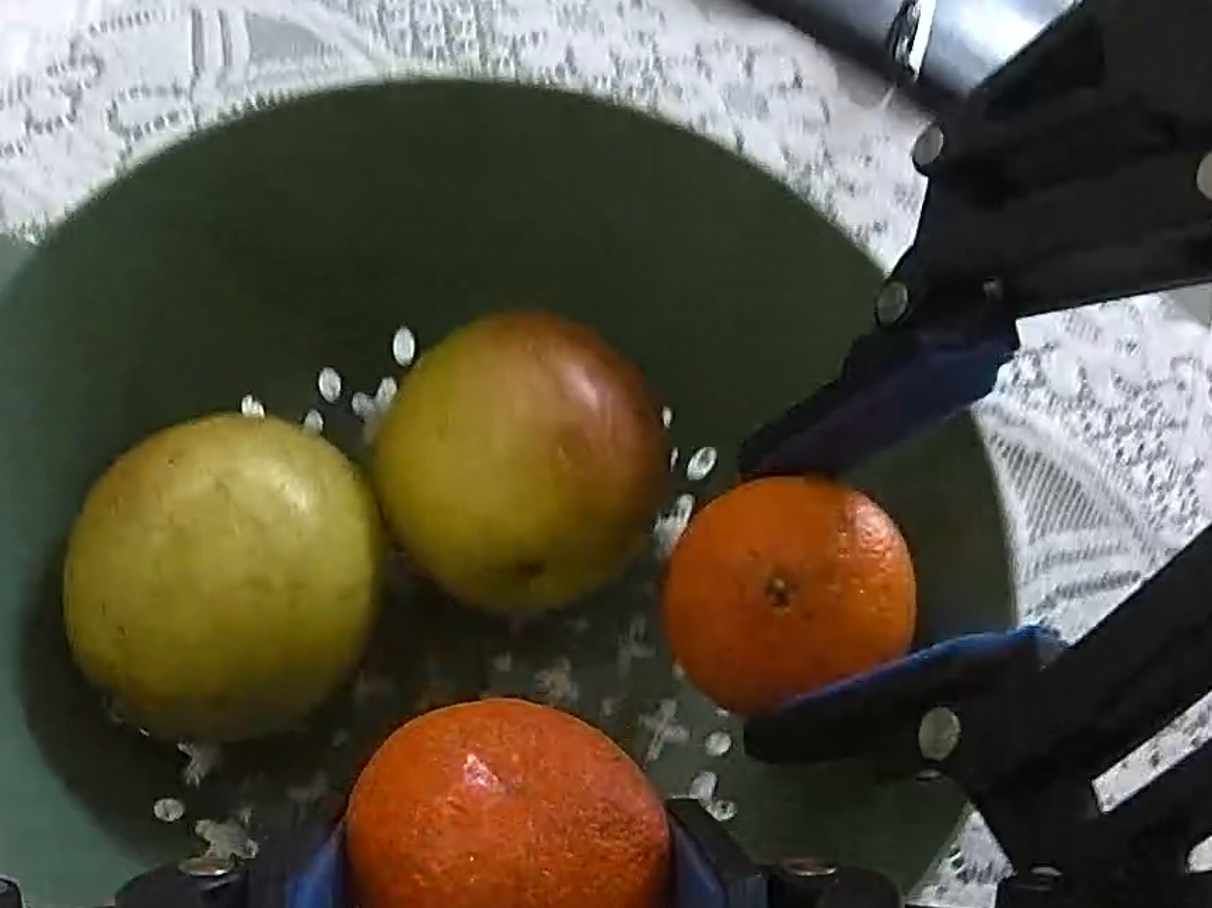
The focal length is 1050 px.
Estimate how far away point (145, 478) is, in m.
0.184
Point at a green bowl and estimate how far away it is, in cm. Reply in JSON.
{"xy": [275, 262], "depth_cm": 21.8}
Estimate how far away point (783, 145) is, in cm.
31.4
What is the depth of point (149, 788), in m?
0.209
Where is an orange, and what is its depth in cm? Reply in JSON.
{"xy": [509, 838], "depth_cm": 13.2}
